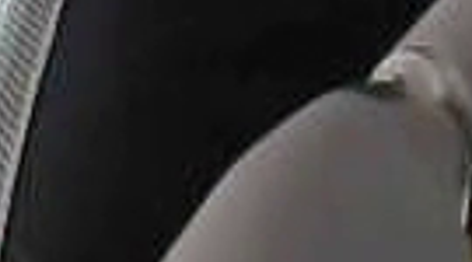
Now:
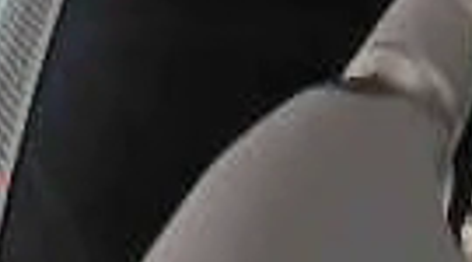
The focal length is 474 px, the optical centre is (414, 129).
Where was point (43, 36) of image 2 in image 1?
[22, 118]
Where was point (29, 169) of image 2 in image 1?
[15, 255]
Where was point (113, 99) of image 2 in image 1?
[95, 179]
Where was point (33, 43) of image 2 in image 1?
[12, 126]
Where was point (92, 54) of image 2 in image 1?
[72, 133]
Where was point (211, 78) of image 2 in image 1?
[192, 151]
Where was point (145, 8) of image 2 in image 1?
[122, 83]
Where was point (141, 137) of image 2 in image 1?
[125, 217]
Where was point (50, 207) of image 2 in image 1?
out of view
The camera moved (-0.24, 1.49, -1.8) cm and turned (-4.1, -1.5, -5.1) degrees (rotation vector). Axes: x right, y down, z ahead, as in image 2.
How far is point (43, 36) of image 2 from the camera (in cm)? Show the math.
Same point in image 1: (22, 118)
Lens distortion: too large to triangulate
Depth by eye ~ 120.9 cm
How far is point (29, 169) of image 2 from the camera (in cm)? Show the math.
Same point in image 1: (15, 255)
Lens distortion: too large to triangulate
Depth by eye ~ 108.8 cm
